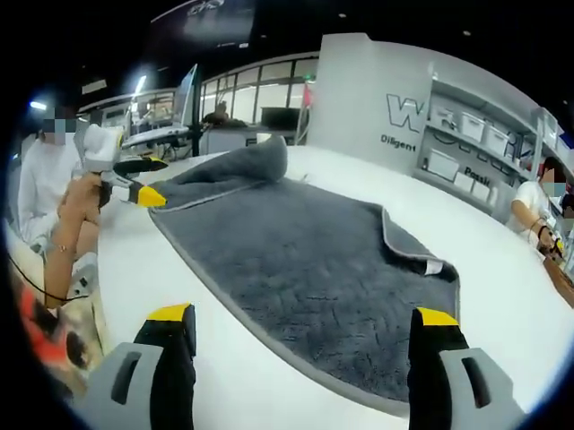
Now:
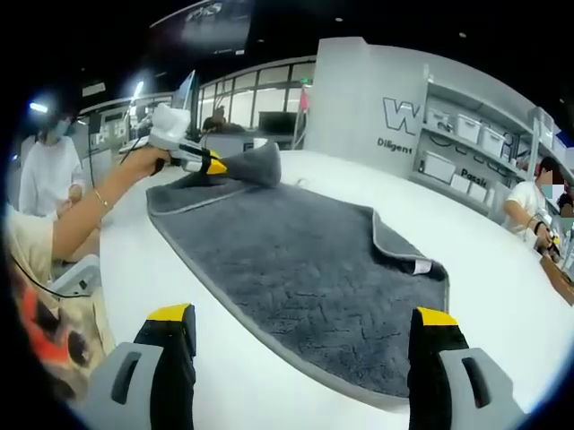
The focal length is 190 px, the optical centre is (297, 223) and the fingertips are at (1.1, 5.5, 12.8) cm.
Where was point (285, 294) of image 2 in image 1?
[295, 298]
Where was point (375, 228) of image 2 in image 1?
[385, 227]
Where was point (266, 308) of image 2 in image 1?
[275, 313]
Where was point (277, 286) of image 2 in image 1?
[286, 288]
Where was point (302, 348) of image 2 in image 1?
[315, 356]
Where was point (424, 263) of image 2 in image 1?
[435, 264]
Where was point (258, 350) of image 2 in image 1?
[266, 357]
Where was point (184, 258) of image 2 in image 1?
[185, 257]
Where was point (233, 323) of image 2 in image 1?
[239, 329]
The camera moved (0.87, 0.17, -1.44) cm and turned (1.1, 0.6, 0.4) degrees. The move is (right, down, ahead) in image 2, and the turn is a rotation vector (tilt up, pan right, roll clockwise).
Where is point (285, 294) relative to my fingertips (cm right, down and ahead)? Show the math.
In image 1: (295, 298)
Lens distortion: small
Corrected for the turn = (295, 298) rotated by (-1.1, -0.6, -0.4) degrees = (294, 302)
Parallax in x = 294 - 285 = 9 px, too small to triangulate
Estimated depth ~ 18.7 cm
Right of the camera ~ -1.2 cm
Down from the camera ~ 7.4 cm
Offset = (right, down, depth) - fingertips = (-1.2, 7.4, 18.7) - (1.1, 5.5, 12.8) = (-2.3, 1.9, 5.9) cm
Would the fingertips close on that exact spot? no
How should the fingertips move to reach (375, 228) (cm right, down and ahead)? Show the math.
In image 1: (385, 227)
Lens distortion: small
Corrected for the turn = (385, 227) rotated by (-1.1, -0.6, -0.4) degrees = (383, 230)
Parallax in x = 383 - 375 = 8 px, too small to triangulate
Estimated depth ~ 30.0 cm
Right of the camera ~ 13.0 cm
Down from the camera ~ 0.9 cm
Offset = (right, down, depth) - fingertips = (13.0, 0.9, 30.0) - (1.1, 5.5, 12.8) = (11.9, -4.6, 17.2) cm
Would the fingertips close on that exact spot? no
